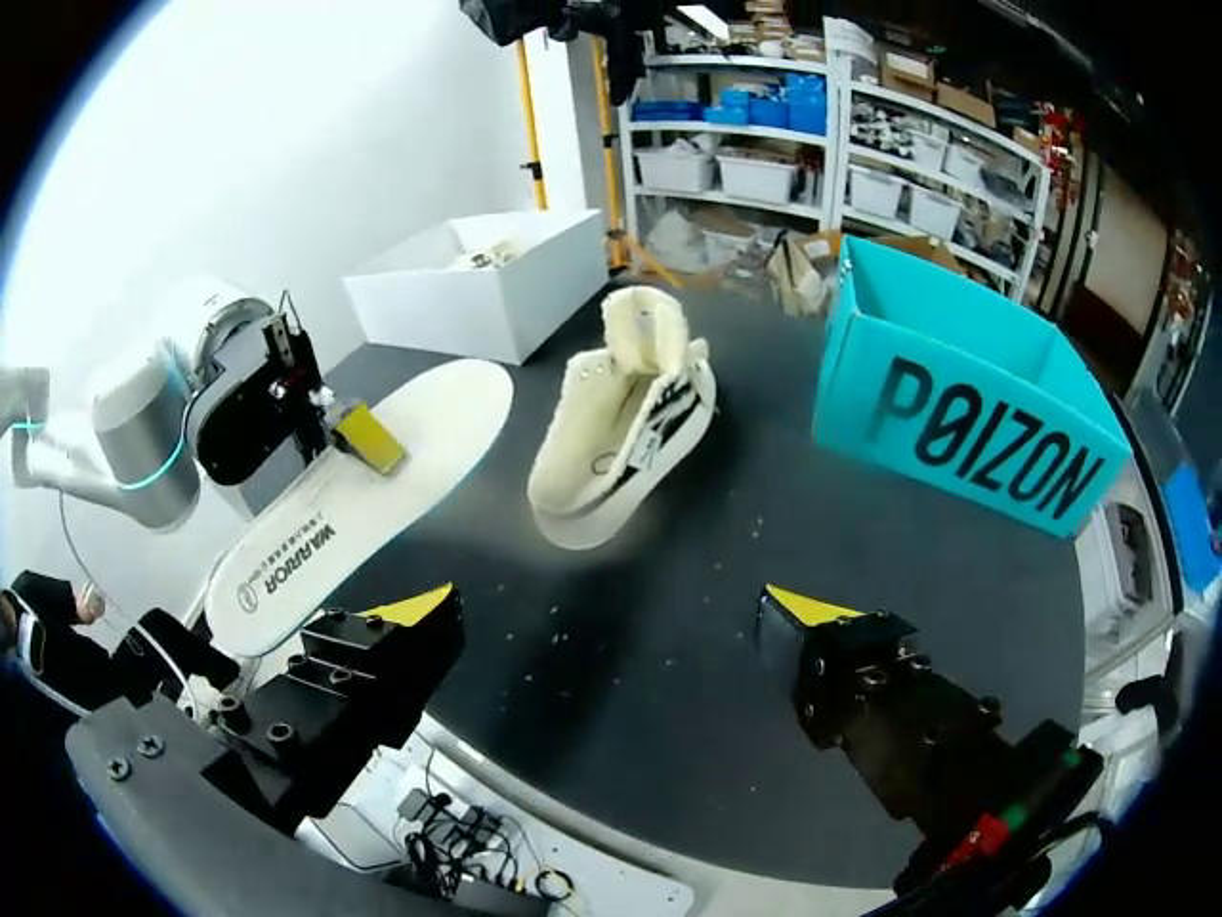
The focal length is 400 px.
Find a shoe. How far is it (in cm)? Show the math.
Position in the image: (638, 419)
Edges: (552, 542), (683, 317)
Span in the image = √((683 − 552)² + (542 − 317)²) = 260 px
Real span ≈ 21.3 cm
Depth = focal length × real span ÷ span in the image = 400 × 21.3 ÷ 260 = 32.8 cm
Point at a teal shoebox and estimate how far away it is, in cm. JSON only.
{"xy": [951, 390], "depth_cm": 25.8}
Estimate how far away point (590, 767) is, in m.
0.207
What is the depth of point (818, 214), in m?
1.650
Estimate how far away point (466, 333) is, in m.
0.520
